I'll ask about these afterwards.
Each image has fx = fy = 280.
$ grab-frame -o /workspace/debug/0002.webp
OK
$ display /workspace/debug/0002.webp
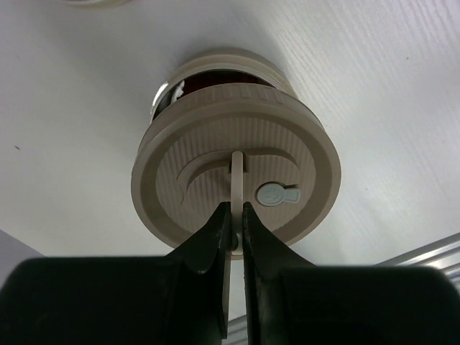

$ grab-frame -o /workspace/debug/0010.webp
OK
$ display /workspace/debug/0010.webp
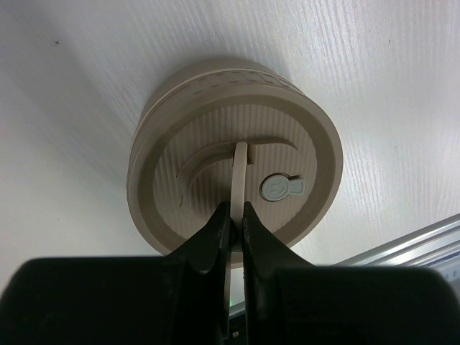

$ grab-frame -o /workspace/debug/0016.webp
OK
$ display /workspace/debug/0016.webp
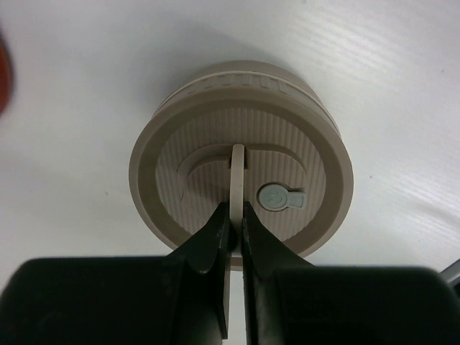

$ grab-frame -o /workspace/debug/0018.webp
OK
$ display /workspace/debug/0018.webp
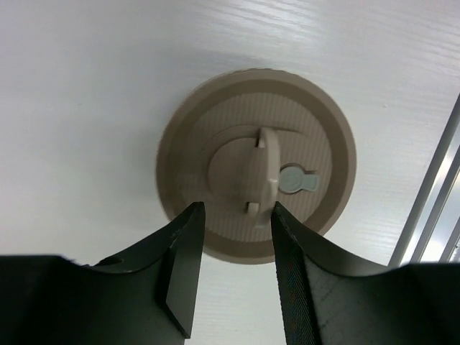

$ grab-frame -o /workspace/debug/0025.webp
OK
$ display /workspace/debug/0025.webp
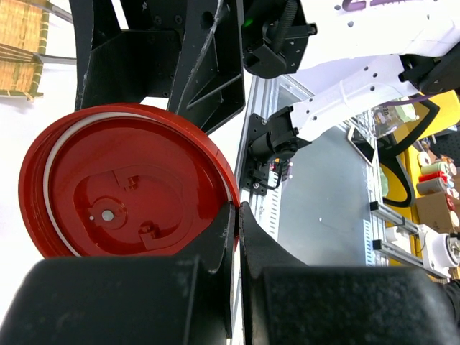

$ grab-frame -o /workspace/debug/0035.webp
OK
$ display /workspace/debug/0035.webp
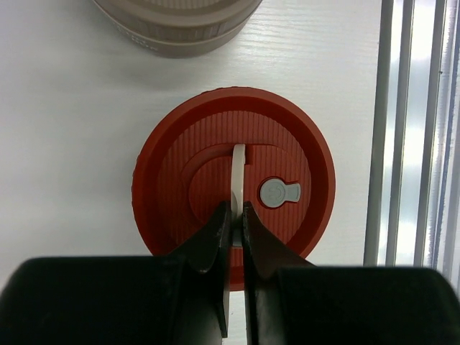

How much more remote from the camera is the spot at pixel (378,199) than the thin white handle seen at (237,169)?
Roughly 10.0 centimeters farther from the camera.

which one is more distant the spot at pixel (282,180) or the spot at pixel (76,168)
The spot at pixel (76,168) is further.

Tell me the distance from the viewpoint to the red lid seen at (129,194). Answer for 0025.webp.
It's roughly 15.5 centimeters from the lens.

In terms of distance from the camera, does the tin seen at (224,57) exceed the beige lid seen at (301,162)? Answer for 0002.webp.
Yes

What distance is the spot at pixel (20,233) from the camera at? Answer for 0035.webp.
I'd estimate 19.3 centimeters.

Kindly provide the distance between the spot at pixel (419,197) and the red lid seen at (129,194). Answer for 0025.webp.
About 218.1 centimeters.

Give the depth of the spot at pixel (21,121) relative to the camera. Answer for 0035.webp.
I'd estimate 18.4 centimeters.

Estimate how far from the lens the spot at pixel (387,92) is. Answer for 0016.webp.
Approximately 16.5 centimeters.

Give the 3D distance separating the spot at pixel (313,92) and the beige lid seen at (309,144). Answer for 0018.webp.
Estimated: 2.8 centimeters.

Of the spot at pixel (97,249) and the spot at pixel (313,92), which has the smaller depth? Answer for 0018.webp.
Pretty sure it's the spot at pixel (313,92).

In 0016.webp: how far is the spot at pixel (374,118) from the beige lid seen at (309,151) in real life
It comes to 7.1 centimeters.

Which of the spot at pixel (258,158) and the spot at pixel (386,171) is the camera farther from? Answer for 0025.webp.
The spot at pixel (386,171) is further away.

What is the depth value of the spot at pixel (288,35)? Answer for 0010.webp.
Roughly 16.9 centimeters from the viewpoint.

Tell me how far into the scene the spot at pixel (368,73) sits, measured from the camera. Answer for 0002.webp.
It's 22.1 centimeters away.

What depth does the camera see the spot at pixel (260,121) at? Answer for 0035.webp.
15.4 centimeters.

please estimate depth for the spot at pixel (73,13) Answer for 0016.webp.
The spot at pixel (73,13) sits about 15.6 centimeters away.

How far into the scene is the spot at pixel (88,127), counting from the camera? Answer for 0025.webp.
Depth: 14.1 centimeters.

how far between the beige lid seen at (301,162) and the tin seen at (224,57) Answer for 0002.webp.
About 8.5 centimeters, straight-line.

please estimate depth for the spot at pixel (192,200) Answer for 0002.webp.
Somewhere near 15.5 centimeters.

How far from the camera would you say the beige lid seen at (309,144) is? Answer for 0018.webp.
Depth: 15.7 centimeters.

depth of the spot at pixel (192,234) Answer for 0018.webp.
Roughly 11.3 centimeters.

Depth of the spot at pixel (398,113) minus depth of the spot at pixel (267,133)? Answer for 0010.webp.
Around 8.0 centimeters deeper.

